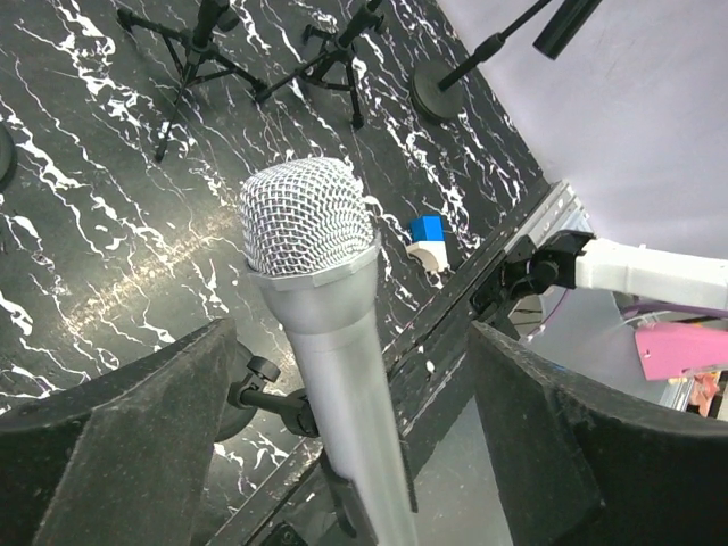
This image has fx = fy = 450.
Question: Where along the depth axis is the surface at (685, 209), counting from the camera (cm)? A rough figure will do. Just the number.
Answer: 79

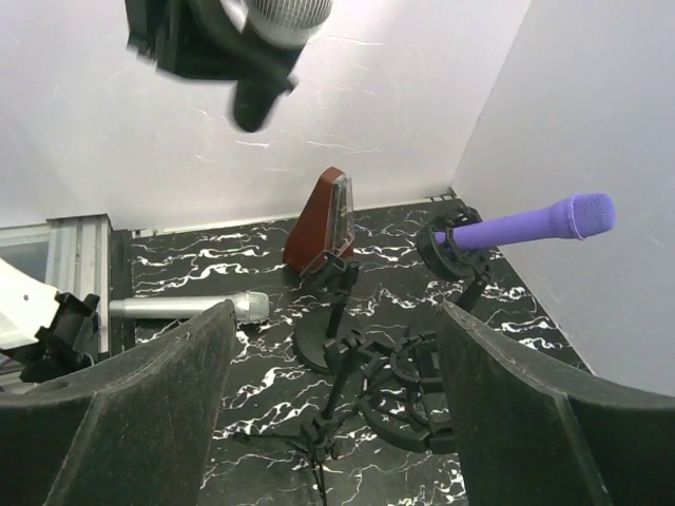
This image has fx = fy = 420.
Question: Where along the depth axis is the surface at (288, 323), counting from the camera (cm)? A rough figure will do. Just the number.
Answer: 67

